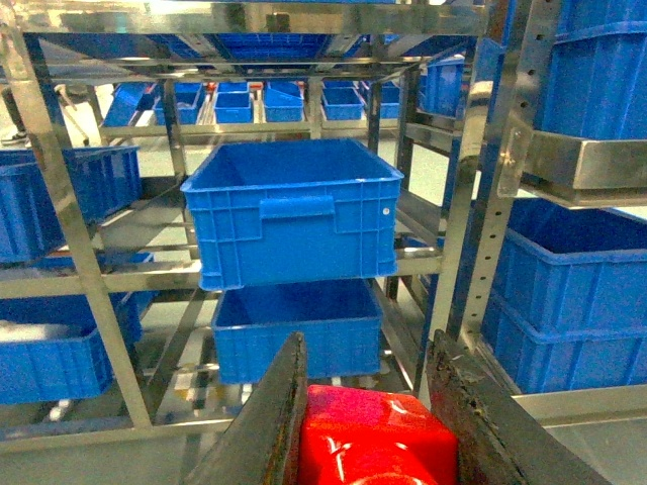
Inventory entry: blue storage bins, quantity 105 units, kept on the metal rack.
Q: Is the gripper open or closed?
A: The gripper looks closed around a red object.
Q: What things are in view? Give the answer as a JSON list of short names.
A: ["blue bins", "metal rack", "red object", "gripper fingers", "floor"]
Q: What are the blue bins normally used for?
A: Storing and carrying items
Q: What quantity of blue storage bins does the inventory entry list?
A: The entry lists 105 units.
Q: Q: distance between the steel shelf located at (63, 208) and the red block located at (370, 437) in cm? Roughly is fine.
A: 71
